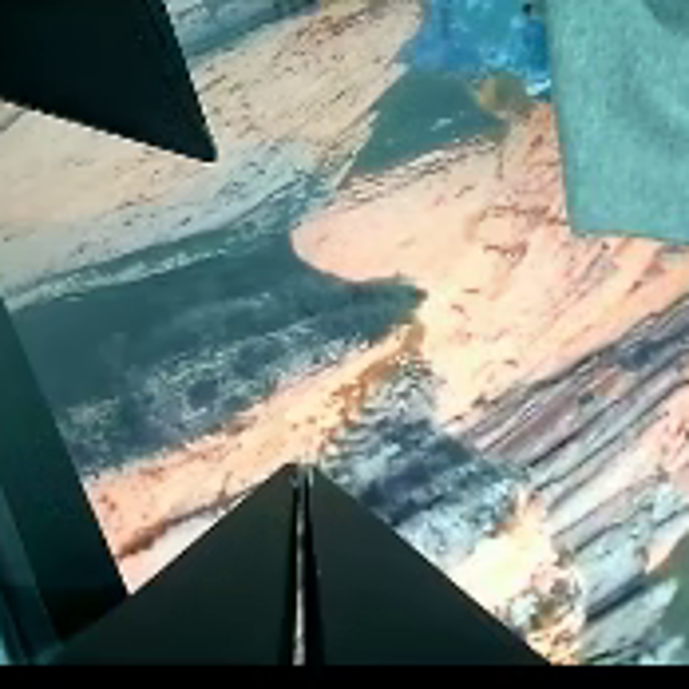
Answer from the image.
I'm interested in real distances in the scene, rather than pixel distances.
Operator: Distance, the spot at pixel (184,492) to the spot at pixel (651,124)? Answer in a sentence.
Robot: That's roughly 35.8 cm.
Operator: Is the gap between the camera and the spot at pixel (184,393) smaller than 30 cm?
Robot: no
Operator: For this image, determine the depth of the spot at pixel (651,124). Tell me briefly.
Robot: Looks like 57.1 cm.
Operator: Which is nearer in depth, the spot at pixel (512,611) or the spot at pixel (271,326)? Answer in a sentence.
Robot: It looks like the spot at pixel (512,611) is nearer.
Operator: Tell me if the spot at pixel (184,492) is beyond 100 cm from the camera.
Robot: no
